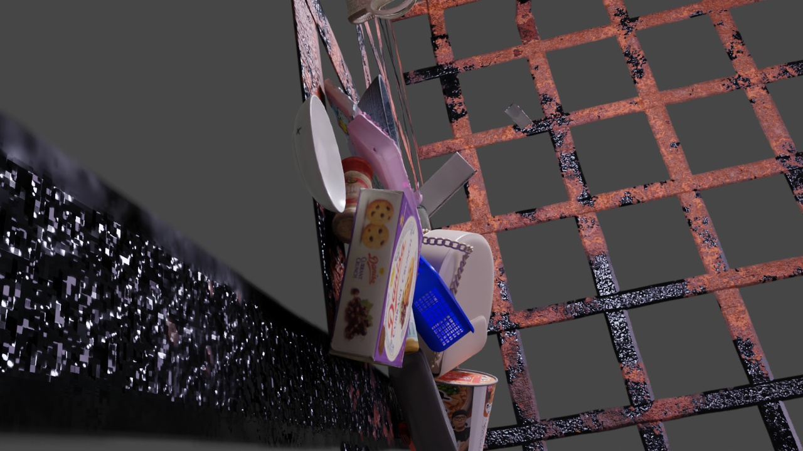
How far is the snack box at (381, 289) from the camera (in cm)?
53.7
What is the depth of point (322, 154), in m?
0.49
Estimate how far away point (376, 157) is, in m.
0.69
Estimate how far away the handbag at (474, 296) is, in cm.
87.0
